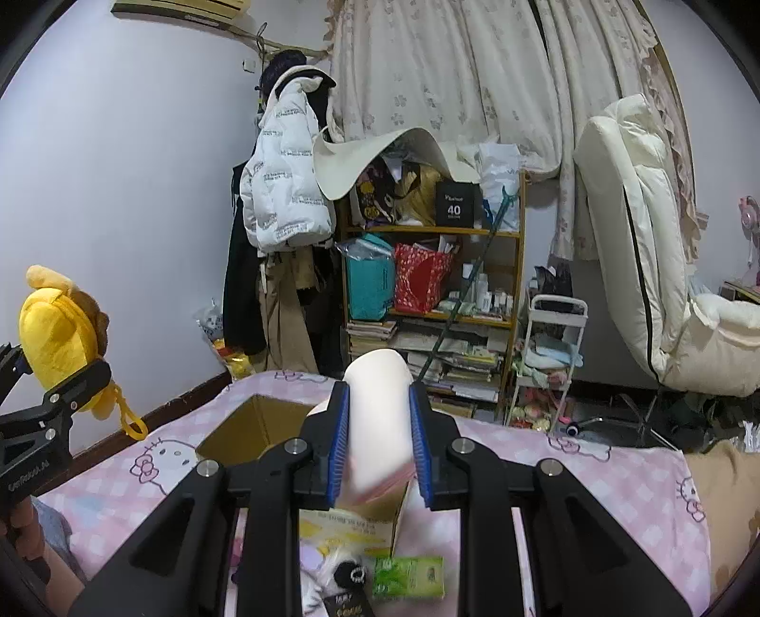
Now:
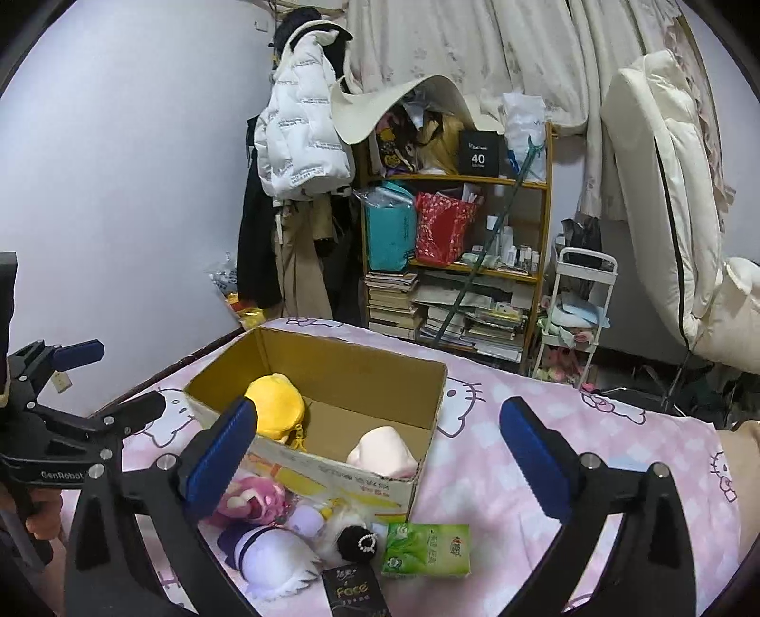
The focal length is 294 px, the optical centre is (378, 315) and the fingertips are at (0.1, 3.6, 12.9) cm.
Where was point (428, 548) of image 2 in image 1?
[409, 576]
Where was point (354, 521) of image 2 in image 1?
[347, 558]
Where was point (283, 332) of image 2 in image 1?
[277, 399]
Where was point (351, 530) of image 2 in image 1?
[344, 565]
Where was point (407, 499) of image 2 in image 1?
[390, 536]
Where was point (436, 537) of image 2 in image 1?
[415, 567]
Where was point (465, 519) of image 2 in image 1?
[439, 552]
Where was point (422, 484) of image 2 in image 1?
[402, 525]
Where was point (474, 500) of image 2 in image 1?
[447, 537]
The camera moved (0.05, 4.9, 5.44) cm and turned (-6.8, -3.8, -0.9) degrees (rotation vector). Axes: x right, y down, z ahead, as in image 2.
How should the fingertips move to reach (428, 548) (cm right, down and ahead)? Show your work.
In image 1: (409, 576)
Lens distortion: too large to triangulate
Depth by eye ≈ 18.8 cm
Right of the camera ≈ 4.3 cm
Down from the camera ≈ 19.8 cm
From the fingertips = (right, down, depth) − fingertips = (4.3, 19.8, 18.8) − (0.1, 3.6, 12.9) = (4.2, 16.2, 5.9) cm
Between the fingers? no
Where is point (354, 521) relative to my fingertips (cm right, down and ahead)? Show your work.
In image 1: (347, 558)
Lens distortion: too large to triangulate
Depth by eye ≈ 21.8 cm
Right of the camera ≈ -2.2 cm
Down from the camera ≈ 18.8 cm
From the fingertips = (right, down, depth) − fingertips = (-2.2, 18.8, 21.8) − (0.1, 3.6, 12.9) = (-2.3, 15.2, 8.9) cm
Between the fingers? no
